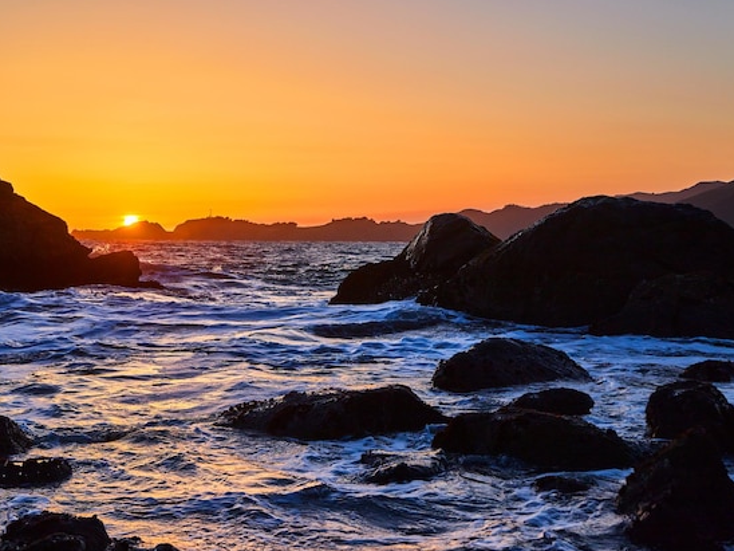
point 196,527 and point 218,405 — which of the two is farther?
point 218,405

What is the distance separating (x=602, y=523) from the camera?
441cm

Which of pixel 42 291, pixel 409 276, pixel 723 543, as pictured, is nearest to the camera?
pixel 723 543

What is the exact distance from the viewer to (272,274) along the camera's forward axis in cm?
3720

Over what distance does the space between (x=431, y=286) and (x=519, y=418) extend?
1372cm

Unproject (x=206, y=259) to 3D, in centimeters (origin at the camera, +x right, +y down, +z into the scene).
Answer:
(-1165, -117, 5678)

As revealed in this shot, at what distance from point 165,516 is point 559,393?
3.91 metres

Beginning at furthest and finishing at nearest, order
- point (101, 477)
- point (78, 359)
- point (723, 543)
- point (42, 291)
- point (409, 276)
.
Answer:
point (42, 291)
point (409, 276)
point (78, 359)
point (101, 477)
point (723, 543)

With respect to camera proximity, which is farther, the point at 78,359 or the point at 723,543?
the point at 78,359

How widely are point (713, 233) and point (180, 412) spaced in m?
11.9

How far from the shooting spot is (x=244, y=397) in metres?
8.48

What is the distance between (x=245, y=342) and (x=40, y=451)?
7.04 m

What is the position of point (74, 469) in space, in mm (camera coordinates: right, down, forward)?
(-2110, 1400, 5631)

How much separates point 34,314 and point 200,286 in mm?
11226

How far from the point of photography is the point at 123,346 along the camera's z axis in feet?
41.9

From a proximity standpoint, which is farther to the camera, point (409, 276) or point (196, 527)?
point (409, 276)

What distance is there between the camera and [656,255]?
15.4 m

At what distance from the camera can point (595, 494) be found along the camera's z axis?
4923mm

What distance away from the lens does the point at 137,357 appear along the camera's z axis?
454 inches

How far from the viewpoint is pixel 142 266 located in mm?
42379

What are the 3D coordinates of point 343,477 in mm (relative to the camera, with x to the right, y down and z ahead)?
(-165, 1426, 5486)

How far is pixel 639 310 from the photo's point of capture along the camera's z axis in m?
13.3

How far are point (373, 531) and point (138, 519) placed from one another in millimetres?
1384
